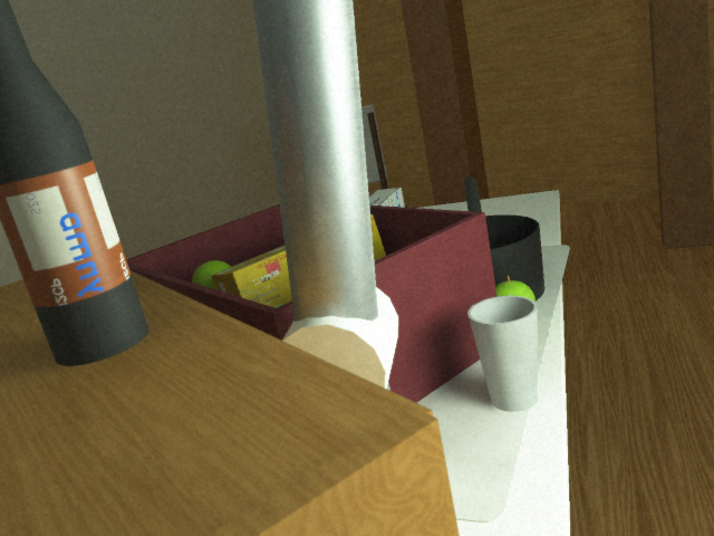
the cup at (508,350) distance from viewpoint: 61.9 centimeters.
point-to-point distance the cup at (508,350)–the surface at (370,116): 219.8 centimeters.
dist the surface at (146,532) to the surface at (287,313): 35.5 centimeters.
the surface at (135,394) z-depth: 33.5 centimeters.
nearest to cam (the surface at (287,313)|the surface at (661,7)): The surface at (287,313).
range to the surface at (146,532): 22.7 centimeters.
